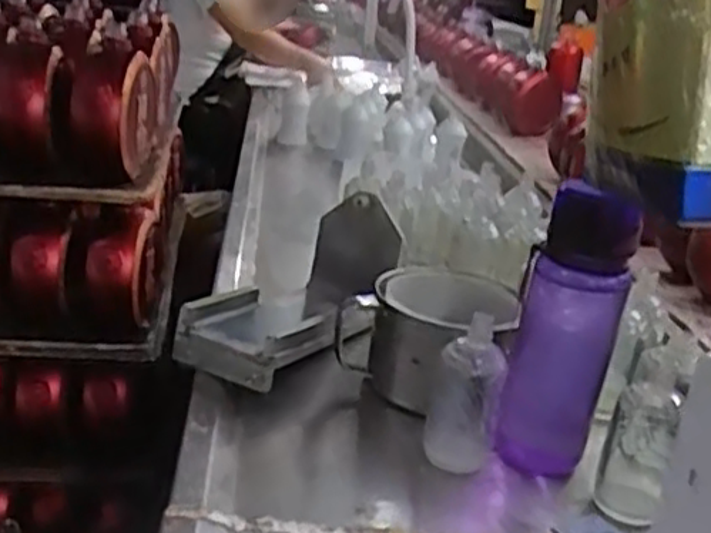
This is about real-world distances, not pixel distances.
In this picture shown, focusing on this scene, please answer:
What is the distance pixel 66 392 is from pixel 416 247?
46.1cm

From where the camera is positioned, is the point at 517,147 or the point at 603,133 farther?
the point at 517,147

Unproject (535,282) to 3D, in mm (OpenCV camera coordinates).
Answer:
(136, 12, 679)

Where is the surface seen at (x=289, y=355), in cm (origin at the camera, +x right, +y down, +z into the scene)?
(-5.6, 7.7, 75.9)

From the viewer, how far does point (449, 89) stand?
94.14 inches

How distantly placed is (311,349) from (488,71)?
64.76 inches

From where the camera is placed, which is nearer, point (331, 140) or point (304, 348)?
point (304, 348)

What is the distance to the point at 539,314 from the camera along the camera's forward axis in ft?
2.253

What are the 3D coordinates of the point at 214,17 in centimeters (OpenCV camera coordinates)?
(-37.6, -66.4, 234.4)

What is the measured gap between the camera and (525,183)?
1143 mm

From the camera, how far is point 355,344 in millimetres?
886

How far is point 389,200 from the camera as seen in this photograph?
3.531ft

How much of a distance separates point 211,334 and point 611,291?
342 mm

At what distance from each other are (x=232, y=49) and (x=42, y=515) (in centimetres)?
171.6

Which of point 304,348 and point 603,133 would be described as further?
point 304,348

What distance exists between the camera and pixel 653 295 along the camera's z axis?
32.68 inches

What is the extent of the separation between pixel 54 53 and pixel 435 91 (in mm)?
1557

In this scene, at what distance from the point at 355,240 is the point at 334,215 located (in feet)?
0.116

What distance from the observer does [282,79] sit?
2407mm

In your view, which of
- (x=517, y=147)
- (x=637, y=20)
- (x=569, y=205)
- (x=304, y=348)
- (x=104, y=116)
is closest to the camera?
(x=637, y=20)

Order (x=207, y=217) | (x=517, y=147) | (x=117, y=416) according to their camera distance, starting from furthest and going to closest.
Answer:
(x=207, y=217) → (x=517, y=147) → (x=117, y=416)

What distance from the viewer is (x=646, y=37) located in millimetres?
479

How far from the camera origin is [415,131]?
155.2cm
